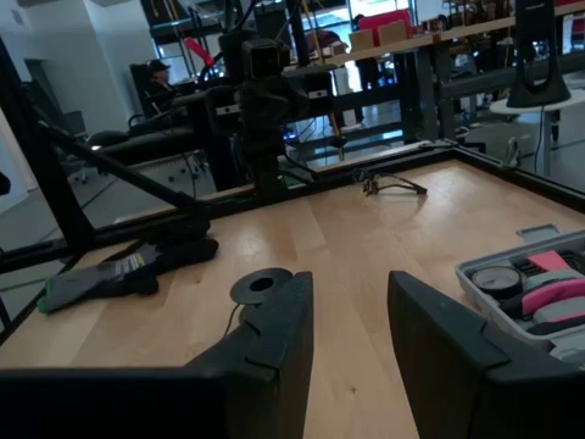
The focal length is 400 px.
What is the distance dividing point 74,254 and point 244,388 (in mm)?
800

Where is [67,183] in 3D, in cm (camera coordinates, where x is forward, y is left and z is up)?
(70.6, 38.6, 6.2)

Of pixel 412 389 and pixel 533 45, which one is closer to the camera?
pixel 412 389

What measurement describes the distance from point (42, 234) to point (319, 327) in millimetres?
3373

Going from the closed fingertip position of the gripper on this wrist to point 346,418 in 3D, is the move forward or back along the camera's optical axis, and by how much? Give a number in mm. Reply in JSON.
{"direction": "forward", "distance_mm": 170}

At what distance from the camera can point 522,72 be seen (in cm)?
163.8

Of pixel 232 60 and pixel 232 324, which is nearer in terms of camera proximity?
pixel 232 324

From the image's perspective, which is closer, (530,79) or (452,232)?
(452,232)

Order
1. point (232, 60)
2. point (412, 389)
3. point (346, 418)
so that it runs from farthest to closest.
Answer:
point (232, 60), point (346, 418), point (412, 389)

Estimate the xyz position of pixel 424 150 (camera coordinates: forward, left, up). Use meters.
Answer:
(0.801, -0.272, 0.142)

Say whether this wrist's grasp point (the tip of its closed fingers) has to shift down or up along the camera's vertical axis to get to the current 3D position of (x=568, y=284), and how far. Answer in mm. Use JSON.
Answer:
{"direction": "down", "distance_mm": 34}

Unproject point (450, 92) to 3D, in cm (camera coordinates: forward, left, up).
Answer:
(236.2, -96.4, 77.7)

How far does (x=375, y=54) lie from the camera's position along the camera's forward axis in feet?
7.057

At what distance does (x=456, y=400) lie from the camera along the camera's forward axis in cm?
6.5

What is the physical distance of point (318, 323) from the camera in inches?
15.24

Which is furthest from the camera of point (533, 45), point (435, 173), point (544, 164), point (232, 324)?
point (544, 164)

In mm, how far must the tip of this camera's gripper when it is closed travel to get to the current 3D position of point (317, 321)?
293

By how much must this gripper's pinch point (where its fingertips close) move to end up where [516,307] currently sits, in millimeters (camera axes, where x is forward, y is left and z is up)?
(202, -164, -53)

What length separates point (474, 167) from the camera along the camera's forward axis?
2.235ft

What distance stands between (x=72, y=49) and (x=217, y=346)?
5.293 meters

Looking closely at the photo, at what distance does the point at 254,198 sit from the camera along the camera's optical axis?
0.746 meters

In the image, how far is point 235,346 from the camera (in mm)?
66

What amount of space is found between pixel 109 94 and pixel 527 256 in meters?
4.995

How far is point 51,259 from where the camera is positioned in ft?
2.442

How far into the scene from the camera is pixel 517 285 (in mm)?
330

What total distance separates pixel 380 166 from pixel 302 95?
0.886 feet
